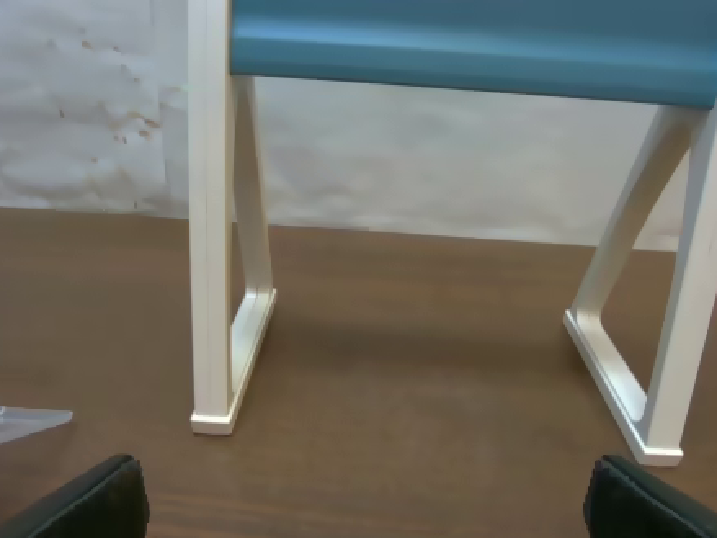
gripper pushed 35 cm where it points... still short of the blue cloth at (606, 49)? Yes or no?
No
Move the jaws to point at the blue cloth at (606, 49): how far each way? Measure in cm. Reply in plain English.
12.0 cm to the right and 5.9 cm up to line up with the blue cloth at (606, 49).
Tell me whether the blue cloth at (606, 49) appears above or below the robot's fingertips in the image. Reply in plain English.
In the image, the blue cloth at (606, 49) is above the robot's fingertips.
